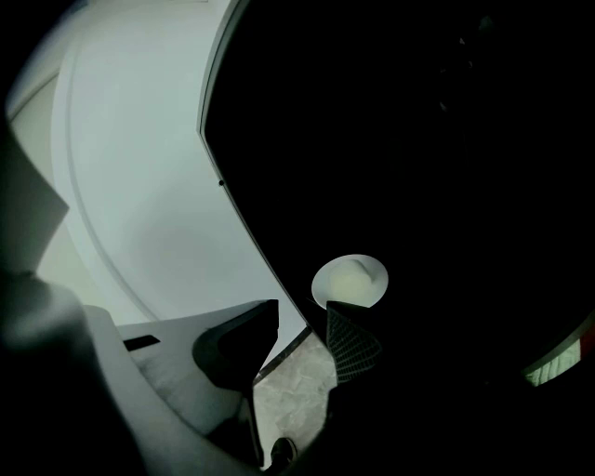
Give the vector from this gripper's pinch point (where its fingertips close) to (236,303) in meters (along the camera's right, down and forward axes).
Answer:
(-0.265, 0.251, 0.442)

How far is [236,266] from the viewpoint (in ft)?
1.759

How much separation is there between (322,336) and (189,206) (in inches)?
23.50

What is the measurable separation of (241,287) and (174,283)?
0.267m

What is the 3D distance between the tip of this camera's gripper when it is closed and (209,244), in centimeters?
48.6

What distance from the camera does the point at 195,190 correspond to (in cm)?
41.8

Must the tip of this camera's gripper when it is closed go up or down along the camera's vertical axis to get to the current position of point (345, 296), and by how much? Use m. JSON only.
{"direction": "down", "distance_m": 0.055}

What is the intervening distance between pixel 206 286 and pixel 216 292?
0.147 feet

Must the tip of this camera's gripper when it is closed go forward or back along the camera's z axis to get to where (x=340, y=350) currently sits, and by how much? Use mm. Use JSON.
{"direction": "back", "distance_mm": 29}

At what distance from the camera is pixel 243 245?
0.542 m

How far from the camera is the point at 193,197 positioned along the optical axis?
0.418 metres

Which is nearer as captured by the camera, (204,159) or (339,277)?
(339,277)

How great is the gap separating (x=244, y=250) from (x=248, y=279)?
0.131m

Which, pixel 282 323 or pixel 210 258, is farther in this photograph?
pixel 282 323

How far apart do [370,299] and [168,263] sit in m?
0.611

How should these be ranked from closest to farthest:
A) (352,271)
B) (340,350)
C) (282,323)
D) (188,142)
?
(340,350) → (352,271) → (188,142) → (282,323)

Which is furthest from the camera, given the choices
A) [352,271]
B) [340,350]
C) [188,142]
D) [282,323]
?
[282,323]

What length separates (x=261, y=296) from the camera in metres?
0.613

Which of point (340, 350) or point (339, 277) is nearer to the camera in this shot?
point (340, 350)

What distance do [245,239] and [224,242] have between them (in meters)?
0.085

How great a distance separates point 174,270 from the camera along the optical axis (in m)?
0.401

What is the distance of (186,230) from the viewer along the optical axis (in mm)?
417

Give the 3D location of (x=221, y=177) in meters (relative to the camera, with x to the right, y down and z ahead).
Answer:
(-0.118, -0.087, 0.191)

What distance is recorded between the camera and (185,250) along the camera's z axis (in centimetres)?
42.1

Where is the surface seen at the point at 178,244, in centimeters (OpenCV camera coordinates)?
(-42.2, 3.9, 40.6)

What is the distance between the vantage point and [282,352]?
69.0 centimetres

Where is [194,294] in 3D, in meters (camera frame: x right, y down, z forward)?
(-0.404, 0.235, 0.448)
